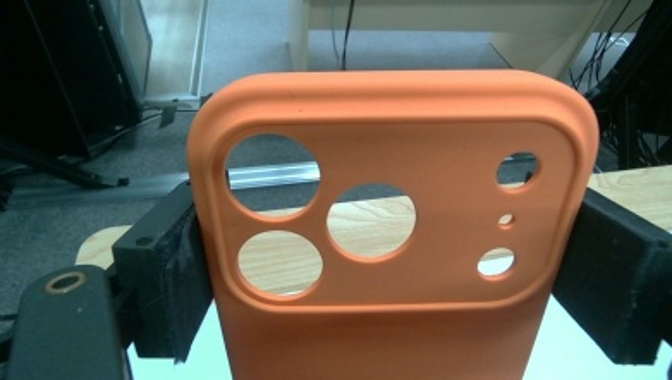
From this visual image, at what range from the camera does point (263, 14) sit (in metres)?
2.093

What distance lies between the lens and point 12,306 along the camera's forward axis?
0.905 m

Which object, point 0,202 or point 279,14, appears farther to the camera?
point 279,14

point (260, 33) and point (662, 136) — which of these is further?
point (260, 33)

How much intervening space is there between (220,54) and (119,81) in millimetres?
683

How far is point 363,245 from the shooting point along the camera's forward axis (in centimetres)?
37.0

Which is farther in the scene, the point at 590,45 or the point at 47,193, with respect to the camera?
the point at 590,45

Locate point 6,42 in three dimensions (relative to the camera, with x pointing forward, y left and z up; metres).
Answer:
(0.818, 0.729, 0.327)

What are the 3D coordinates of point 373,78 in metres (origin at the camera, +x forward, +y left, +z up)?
(0.058, -0.006, 0.017)

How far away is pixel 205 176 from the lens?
0.209ft

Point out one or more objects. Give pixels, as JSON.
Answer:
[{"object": "orange phone case", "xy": [394, 239]}]

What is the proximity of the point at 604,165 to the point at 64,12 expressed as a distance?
1.835 m

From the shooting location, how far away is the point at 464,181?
0.063 m

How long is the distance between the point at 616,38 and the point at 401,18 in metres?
1.066

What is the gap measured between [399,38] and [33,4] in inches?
64.71

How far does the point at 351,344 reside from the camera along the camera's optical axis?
0.260 feet

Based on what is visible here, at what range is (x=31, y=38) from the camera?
816mm

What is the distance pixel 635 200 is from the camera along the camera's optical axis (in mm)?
446
